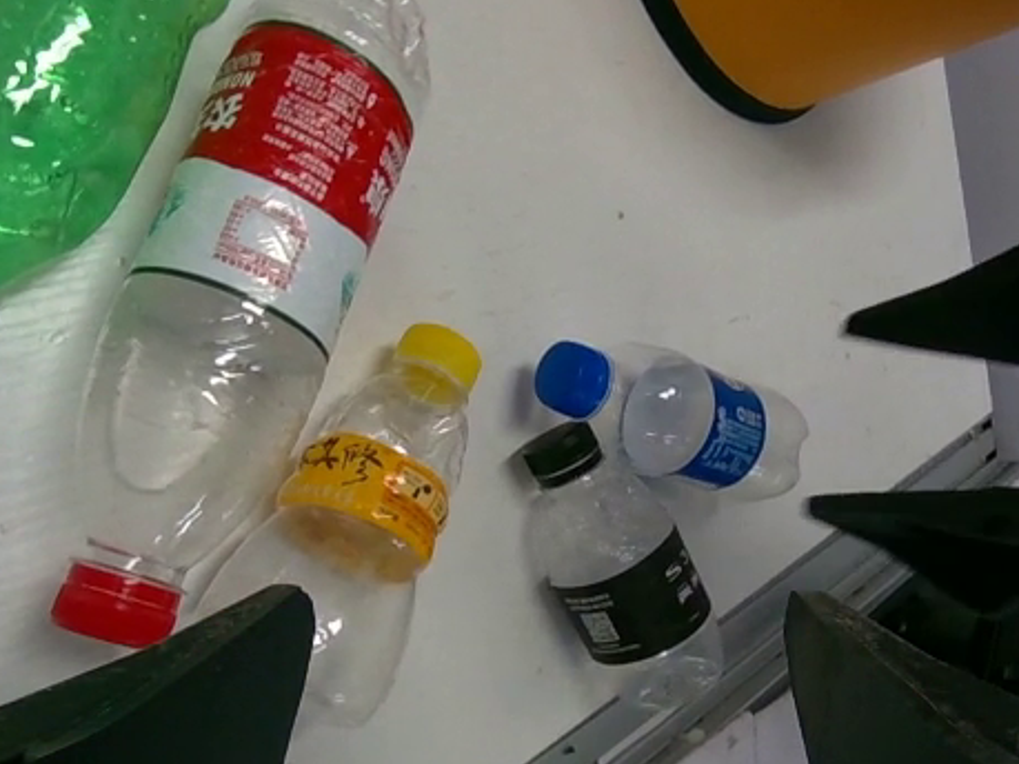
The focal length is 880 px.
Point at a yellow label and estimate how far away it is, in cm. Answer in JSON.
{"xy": [349, 474], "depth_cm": 28.5}
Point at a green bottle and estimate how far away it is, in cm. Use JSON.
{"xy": [27, 78], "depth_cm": 22.3}
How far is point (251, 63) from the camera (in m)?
0.26
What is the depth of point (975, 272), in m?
0.32
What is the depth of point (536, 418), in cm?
39.9
